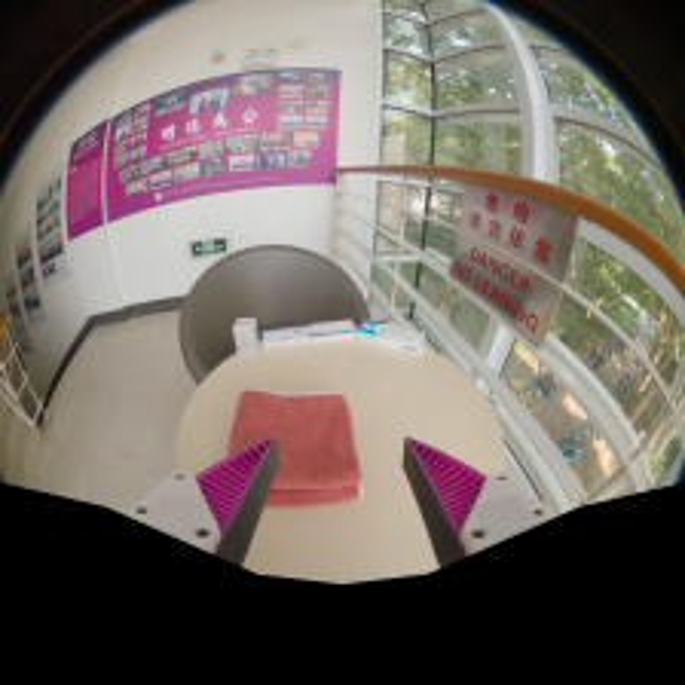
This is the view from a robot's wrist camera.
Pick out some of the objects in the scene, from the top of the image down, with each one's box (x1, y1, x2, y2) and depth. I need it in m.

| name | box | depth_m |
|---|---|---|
| metal danger sign | [450, 187, 578, 346] | 0.514 |
| green exit sign | [190, 239, 226, 257] | 2.061 |
| gray chair | [180, 245, 370, 382] | 1.178 |
| small white box | [232, 318, 257, 355] | 0.542 |
| small white box | [309, 321, 358, 342] | 0.634 |
| small white box | [358, 321, 425, 355] | 0.636 |
| small white box | [263, 327, 309, 349] | 0.618 |
| red folded towel | [229, 391, 361, 508] | 0.328 |

